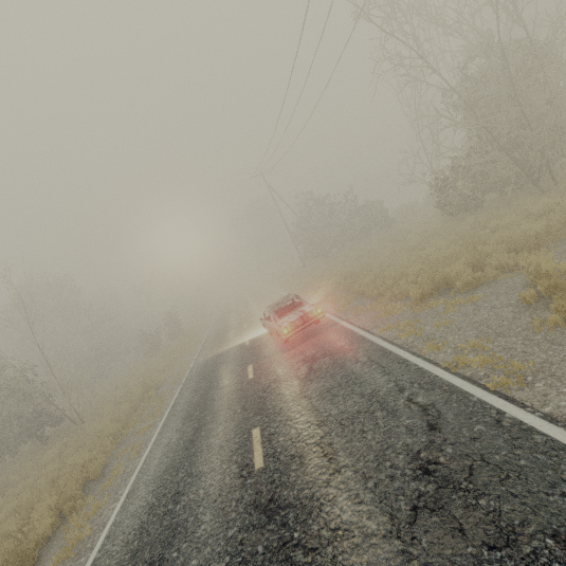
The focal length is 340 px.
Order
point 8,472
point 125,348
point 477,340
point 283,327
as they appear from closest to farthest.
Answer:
1. point 477,340
2. point 283,327
3. point 8,472
4. point 125,348

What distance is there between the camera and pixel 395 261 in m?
17.1

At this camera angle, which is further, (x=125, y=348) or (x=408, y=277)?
(x=125, y=348)

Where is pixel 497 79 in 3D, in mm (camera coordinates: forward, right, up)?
(15105, 9144, 8663)

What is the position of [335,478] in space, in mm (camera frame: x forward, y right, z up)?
(4785, 736, -2768)

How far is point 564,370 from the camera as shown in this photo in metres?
5.05

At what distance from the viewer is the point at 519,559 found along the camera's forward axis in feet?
9.60

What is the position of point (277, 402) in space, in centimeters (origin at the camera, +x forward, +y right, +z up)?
(812, -14, -289)

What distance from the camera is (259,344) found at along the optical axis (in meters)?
14.7

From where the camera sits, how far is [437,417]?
508 cm

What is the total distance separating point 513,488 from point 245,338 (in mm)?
14632

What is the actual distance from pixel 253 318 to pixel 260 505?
17.5 m

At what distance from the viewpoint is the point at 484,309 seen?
805 centimetres

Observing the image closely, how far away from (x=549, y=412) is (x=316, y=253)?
103 feet

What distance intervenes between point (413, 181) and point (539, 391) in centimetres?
1897

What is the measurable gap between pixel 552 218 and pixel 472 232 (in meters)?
3.02

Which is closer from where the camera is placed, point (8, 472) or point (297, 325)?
point (297, 325)

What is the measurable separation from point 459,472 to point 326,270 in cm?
2295

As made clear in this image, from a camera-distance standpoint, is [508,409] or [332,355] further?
[332,355]

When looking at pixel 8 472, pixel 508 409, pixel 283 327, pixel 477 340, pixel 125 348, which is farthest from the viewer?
pixel 125 348

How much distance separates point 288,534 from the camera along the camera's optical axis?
4239mm

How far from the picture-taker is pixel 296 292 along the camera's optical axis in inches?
1007

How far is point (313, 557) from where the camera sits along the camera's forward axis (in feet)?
12.4
